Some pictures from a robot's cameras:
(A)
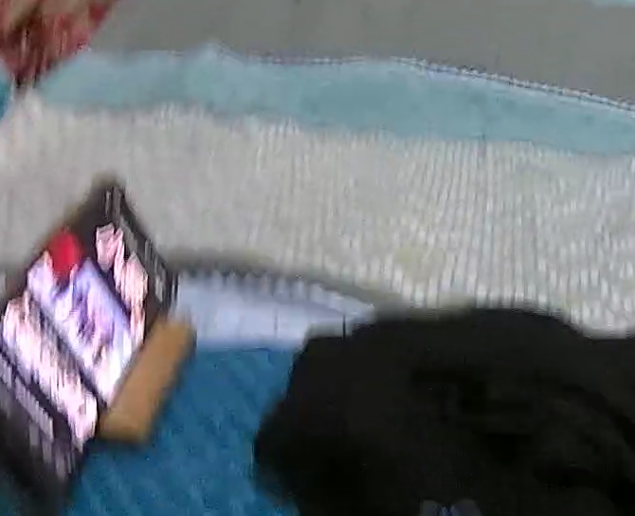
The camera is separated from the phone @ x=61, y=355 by 28.8 centimeters.
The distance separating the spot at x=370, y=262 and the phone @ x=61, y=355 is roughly 18.0 centimeters.
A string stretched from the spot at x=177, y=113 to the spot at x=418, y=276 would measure 34.9 centimeters.
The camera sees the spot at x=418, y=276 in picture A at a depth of 38.1 centimeters.
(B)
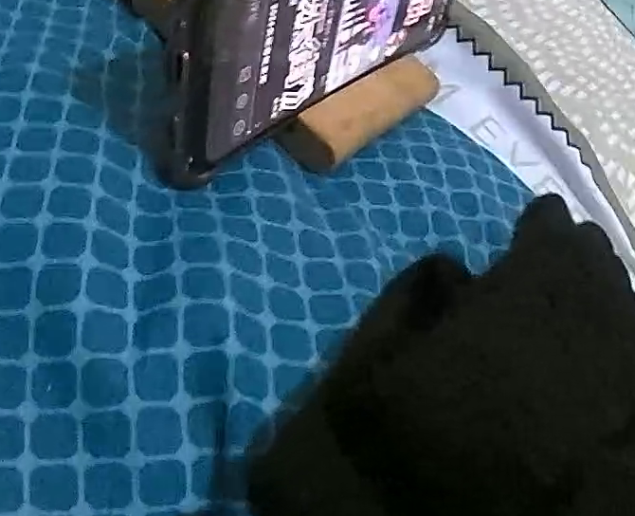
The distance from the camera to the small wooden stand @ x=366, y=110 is 23.9 centimeters.
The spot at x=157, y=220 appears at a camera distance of 18.4 centimeters.
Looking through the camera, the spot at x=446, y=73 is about 28.5 centimeters away.
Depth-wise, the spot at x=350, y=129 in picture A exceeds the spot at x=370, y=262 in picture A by 21.4 centimeters.
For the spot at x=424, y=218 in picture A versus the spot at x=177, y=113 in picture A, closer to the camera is the spot at x=424, y=218 in picture A.
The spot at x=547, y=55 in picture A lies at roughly 65.6 centimeters from the camera.
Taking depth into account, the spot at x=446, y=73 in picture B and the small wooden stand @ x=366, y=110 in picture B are 6.4 centimeters apart.
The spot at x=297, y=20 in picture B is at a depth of 19.2 centimeters.
